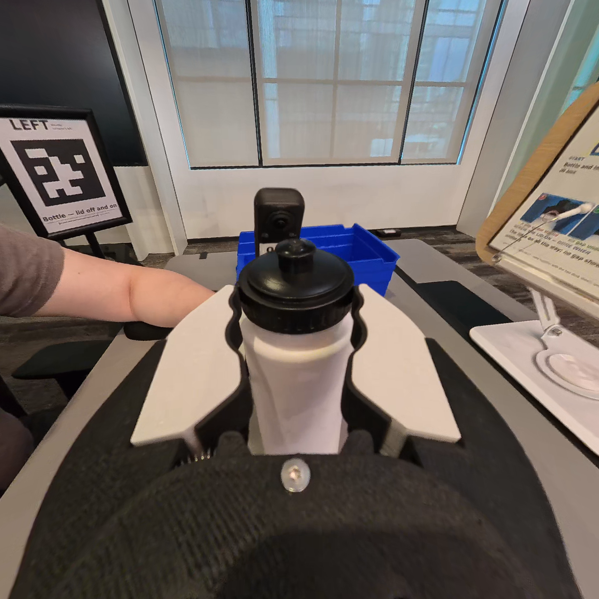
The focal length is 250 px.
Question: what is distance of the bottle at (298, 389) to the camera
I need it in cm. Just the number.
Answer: 14.8

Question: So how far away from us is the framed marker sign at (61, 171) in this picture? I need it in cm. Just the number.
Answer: 68.0

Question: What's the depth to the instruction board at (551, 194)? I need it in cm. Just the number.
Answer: 31.2

